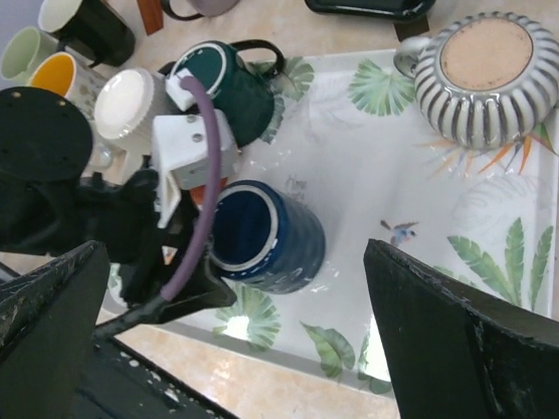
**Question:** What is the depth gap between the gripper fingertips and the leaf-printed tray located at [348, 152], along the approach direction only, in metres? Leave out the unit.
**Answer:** 0.22

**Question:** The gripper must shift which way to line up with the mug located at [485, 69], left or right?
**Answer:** right

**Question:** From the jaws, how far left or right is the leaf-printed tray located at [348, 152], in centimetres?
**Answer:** right 10

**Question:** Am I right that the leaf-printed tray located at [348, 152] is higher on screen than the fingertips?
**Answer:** yes

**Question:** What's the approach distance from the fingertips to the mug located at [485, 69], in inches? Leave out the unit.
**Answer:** 7

